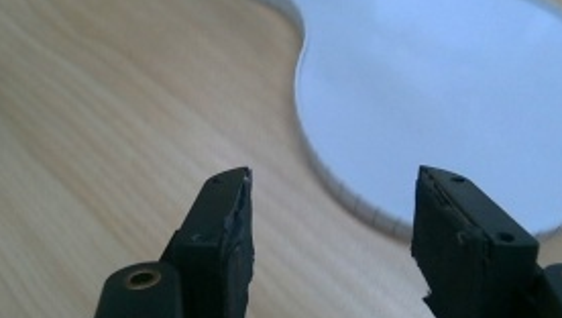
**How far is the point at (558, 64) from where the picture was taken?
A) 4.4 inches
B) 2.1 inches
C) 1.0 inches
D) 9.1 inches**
D

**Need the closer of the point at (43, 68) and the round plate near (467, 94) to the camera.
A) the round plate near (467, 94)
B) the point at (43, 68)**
A

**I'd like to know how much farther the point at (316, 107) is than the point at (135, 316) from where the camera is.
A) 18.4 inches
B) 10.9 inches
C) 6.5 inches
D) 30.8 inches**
C

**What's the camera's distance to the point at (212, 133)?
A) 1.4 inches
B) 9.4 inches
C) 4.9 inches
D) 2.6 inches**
B

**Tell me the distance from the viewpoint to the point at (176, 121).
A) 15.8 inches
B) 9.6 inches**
B

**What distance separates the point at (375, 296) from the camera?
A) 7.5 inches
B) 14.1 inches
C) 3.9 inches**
A

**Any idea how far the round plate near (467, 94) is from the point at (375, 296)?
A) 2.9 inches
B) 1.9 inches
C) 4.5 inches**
C

